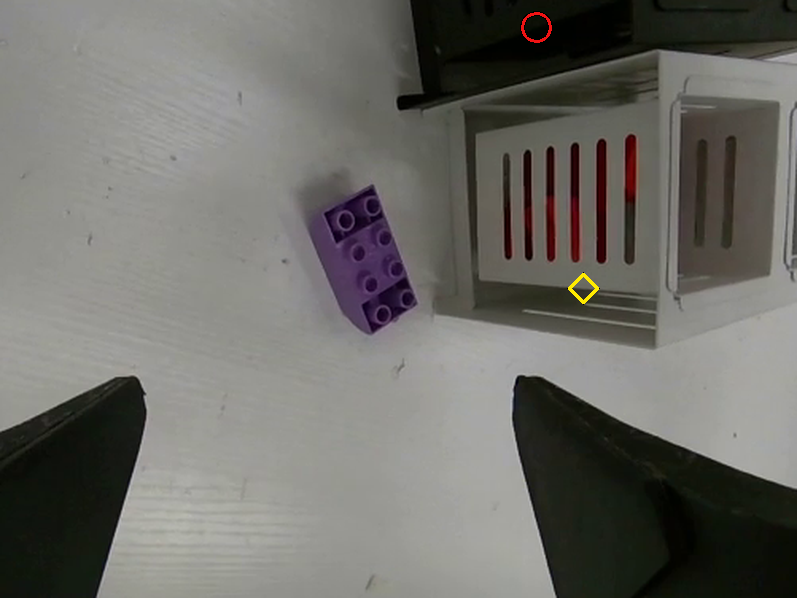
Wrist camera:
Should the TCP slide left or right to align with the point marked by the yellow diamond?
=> right
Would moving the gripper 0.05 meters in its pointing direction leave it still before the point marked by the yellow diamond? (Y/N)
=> Y
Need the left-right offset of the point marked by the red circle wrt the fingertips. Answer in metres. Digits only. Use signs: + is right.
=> 0.080
